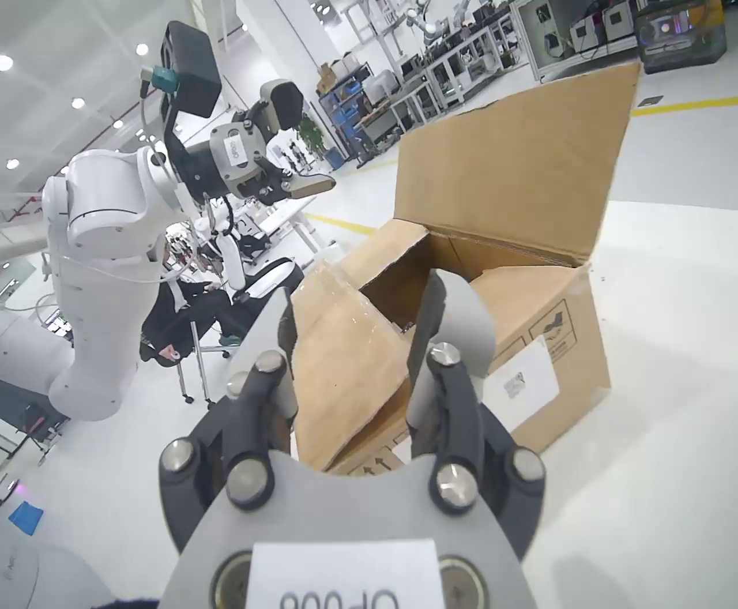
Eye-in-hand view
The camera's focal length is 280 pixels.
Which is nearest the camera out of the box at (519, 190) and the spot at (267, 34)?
the box at (519, 190)
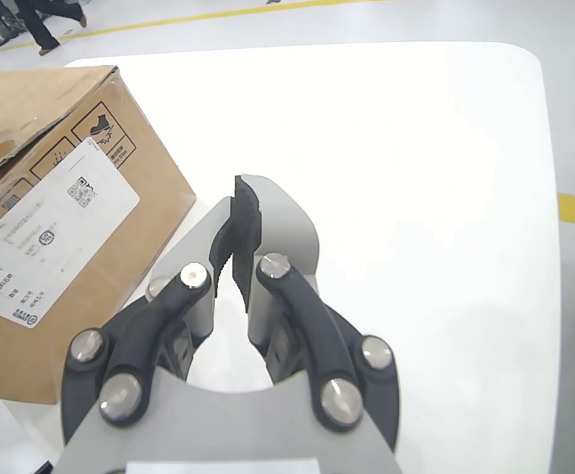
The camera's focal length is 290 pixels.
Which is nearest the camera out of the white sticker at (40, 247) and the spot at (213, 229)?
the spot at (213, 229)
